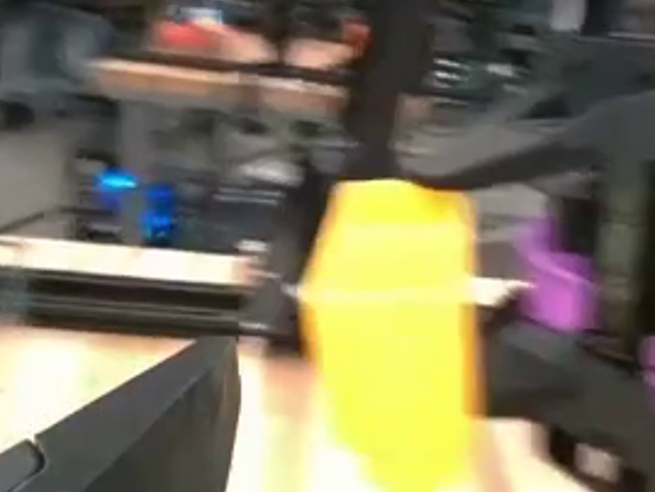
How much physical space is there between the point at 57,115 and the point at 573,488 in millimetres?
4505

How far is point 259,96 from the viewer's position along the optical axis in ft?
6.023

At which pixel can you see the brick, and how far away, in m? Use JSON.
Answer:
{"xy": [395, 339], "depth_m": 0.157}

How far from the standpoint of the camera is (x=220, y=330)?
665 millimetres

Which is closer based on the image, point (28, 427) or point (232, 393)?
point (232, 393)

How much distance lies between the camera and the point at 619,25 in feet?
0.789

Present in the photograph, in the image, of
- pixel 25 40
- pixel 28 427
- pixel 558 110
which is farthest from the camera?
pixel 25 40

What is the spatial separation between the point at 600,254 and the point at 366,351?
129mm

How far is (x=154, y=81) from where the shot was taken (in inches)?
73.14

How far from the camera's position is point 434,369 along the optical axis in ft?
0.522

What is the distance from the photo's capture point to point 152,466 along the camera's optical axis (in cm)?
7.9

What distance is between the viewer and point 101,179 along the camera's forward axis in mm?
2481

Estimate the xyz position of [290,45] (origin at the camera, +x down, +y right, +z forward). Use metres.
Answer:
(-0.507, -0.088, 2.003)

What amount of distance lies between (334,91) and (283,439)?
53.83 inches

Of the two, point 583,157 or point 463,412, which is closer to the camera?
point 463,412

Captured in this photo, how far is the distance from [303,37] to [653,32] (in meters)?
1.871

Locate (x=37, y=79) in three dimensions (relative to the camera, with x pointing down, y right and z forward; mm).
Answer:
(-926, -1593, 4513)

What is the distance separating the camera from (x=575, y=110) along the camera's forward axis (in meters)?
0.226
